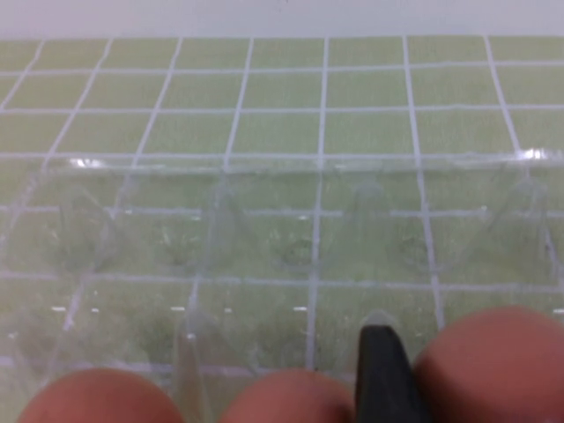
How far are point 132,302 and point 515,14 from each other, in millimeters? roughly 279 millimeters
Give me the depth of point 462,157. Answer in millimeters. roughly 275 millimeters
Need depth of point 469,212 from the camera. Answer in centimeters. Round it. roughly 25 centimeters
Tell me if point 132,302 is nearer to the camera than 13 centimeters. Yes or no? no
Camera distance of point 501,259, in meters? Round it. roughly 0.23 meters
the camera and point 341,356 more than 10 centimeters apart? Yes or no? yes
